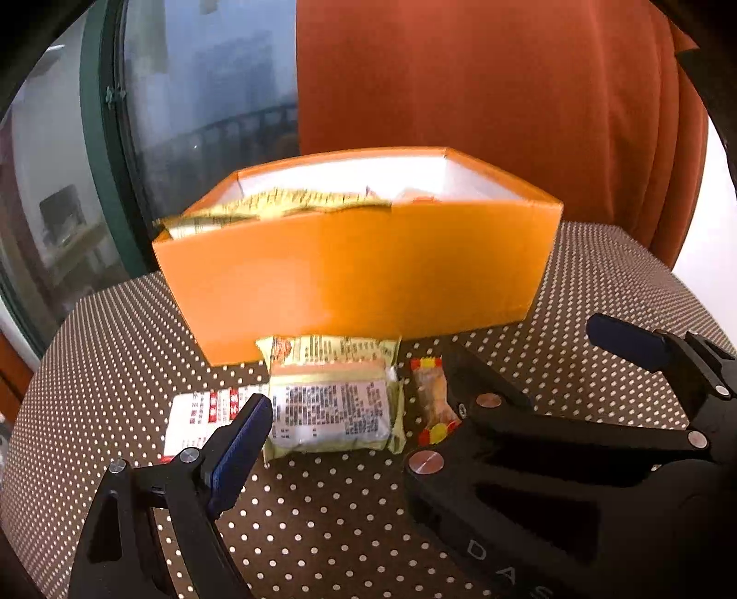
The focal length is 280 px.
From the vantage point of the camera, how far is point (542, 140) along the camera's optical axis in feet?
1.252

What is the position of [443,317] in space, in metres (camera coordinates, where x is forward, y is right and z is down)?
(0.217, 0.057, 0.004)

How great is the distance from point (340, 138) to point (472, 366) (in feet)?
1.235

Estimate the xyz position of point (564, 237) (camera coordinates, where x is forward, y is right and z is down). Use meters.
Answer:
(0.393, 0.333, -0.129)

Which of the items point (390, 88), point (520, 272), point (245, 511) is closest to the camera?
point (245, 511)

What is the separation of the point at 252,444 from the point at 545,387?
21.0cm

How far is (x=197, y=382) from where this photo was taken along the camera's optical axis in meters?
0.203

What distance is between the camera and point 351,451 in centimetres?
16.3

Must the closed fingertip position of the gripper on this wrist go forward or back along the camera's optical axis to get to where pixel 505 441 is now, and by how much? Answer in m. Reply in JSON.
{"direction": "back", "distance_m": 0.072}

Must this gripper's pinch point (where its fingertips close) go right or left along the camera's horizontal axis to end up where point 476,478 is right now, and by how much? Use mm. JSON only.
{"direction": "right", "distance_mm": 22}

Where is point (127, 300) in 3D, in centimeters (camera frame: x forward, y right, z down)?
(29.8, -35.4, -1.9)

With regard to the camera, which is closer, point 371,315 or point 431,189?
point 371,315

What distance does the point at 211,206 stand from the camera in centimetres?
22.0

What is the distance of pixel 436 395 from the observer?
18.5 centimetres

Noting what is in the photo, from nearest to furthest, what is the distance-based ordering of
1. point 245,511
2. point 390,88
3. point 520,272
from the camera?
point 245,511, point 520,272, point 390,88

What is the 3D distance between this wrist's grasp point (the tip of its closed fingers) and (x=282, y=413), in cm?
5.7

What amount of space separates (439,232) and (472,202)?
0.094ft

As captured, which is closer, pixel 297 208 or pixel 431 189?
pixel 297 208

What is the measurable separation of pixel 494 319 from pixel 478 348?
0.031 metres

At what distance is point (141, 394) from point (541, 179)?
2.211 ft

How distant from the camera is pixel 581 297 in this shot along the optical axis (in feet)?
0.894

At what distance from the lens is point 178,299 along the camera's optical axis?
163mm

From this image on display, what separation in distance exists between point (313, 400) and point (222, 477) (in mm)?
90

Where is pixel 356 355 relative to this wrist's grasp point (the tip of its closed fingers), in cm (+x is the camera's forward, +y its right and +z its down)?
(4.9, -0.9, -0.8)

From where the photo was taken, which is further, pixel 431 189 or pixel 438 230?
pixel 431 189

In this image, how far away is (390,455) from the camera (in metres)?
0.161

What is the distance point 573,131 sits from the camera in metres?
0.366
